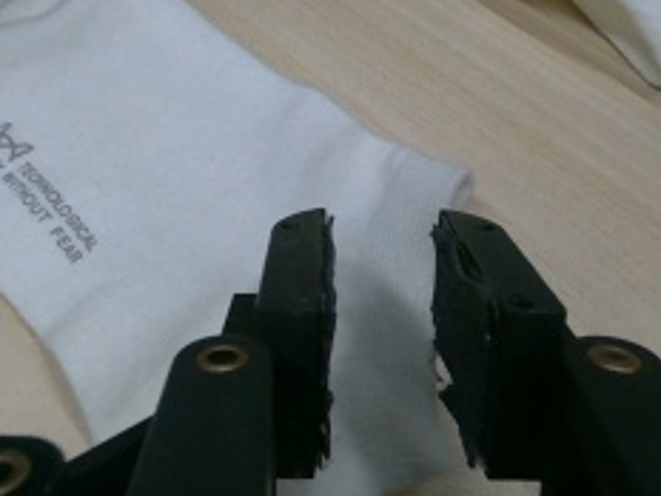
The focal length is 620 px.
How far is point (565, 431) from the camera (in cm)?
6.5
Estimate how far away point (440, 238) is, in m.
0.093
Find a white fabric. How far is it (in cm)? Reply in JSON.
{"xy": [106, 149], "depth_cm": 14.5}
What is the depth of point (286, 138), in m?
0.143
